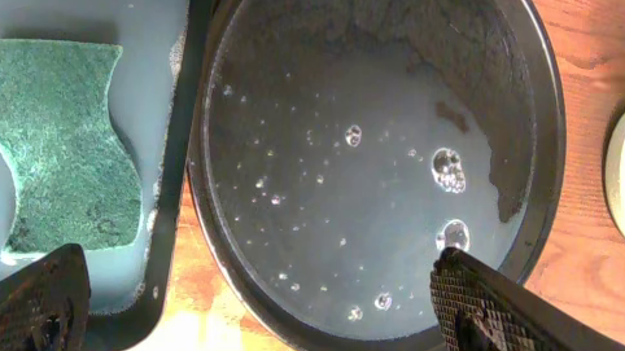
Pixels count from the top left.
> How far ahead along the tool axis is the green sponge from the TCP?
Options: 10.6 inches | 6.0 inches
6.0 inches
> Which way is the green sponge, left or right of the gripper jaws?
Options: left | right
left
